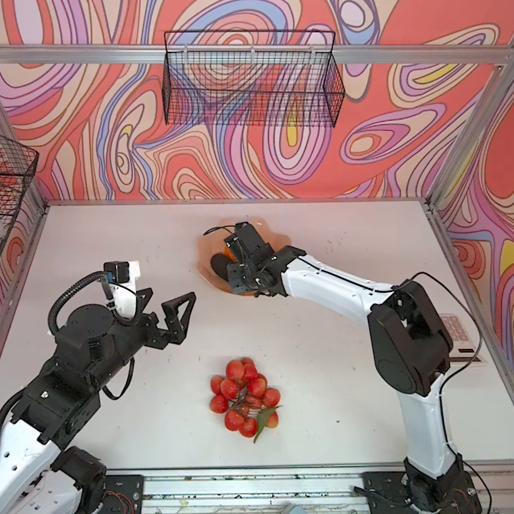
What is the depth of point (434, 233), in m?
1.18
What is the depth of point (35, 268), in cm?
109.1
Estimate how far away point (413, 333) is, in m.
0.56
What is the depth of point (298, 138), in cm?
112.7
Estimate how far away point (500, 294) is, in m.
0.99
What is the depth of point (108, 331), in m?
0.53
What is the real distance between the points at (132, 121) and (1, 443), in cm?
81.2
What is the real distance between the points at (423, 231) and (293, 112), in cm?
51.1
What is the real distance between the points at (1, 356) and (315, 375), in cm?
70.3
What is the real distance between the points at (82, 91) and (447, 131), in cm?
95.8
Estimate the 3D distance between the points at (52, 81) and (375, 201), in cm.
96.9
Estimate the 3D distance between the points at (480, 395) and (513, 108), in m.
0.66
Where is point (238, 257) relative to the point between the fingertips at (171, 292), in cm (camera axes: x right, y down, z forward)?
12.0, -5.8, 6.7
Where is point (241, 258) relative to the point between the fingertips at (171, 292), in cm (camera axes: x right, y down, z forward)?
12.4, -5.6, 6.5
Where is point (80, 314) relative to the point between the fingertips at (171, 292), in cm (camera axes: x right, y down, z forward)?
-9.6, 0.6, -18.1
